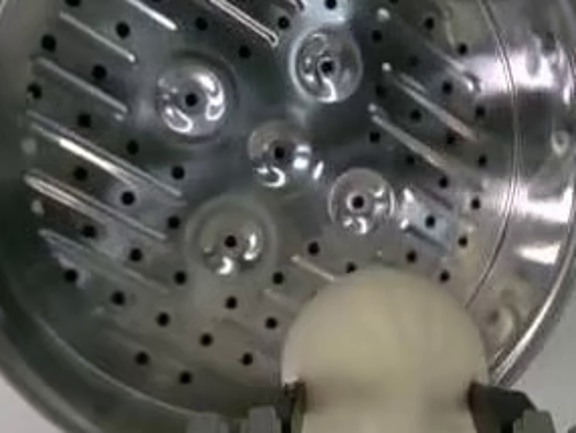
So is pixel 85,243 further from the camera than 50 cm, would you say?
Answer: No
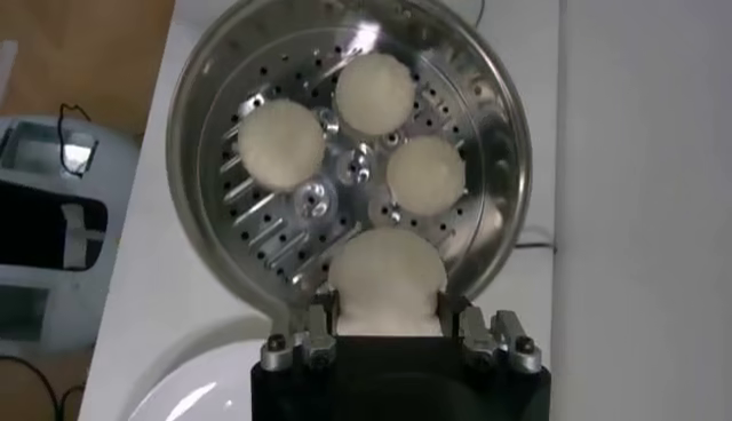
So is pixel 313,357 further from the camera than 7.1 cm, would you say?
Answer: Yes
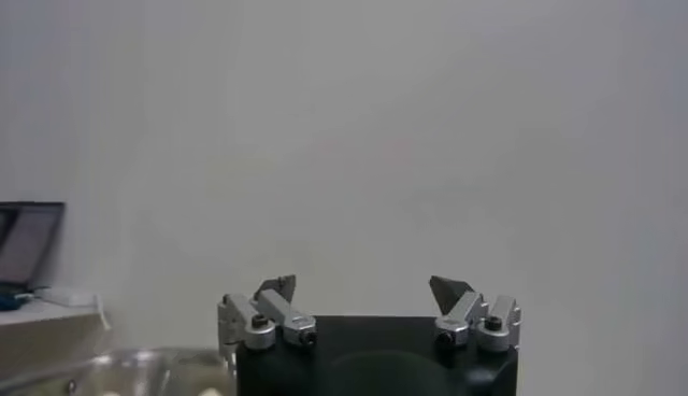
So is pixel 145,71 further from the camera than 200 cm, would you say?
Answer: No
